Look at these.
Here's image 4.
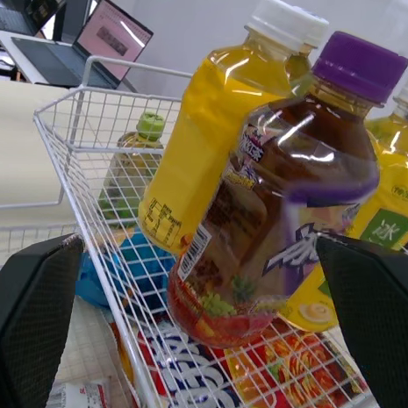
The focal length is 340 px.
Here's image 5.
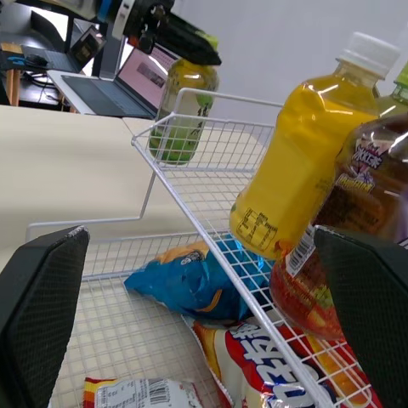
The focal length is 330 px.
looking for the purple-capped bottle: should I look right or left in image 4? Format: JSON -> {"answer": "right"}
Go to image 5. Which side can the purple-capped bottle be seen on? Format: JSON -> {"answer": "right"}
